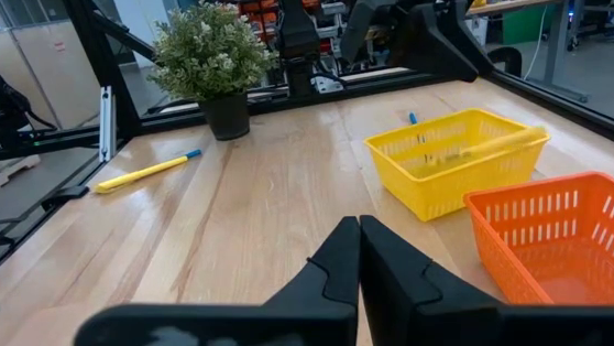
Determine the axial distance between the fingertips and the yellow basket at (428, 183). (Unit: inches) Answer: Still 7.7 in.
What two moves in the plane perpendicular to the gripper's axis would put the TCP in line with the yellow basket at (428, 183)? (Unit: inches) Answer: Move 3.3 in right and 2.7 in down.
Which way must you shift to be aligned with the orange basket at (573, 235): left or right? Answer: right
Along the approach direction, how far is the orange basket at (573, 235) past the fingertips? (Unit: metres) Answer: 0.154 m.
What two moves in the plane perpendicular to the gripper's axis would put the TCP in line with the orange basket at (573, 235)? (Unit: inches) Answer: The gripper should go 7.7 in right and 3.8 in down.
